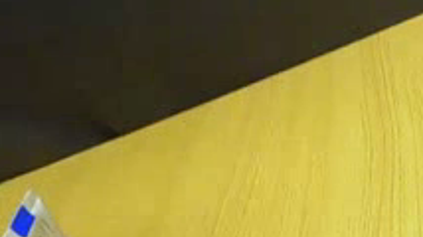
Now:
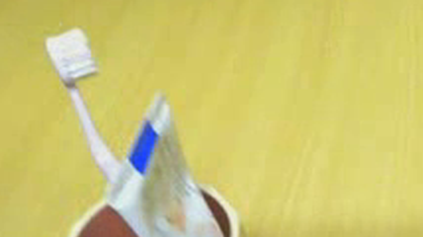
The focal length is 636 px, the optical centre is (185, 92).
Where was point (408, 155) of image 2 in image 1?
out of view
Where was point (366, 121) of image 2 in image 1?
out of view
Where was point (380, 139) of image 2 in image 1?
out of view
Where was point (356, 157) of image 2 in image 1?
out of view
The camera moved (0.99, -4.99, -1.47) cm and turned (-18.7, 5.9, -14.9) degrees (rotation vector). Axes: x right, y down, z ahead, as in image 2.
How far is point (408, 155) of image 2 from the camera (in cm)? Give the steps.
Same point in image 1: out of view, so can't triangulate
Depth ≈ 37.4 cm
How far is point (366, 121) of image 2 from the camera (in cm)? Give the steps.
Same point in image 1: out of view, so can't triangulate
Depth ≈ 41.0 cm
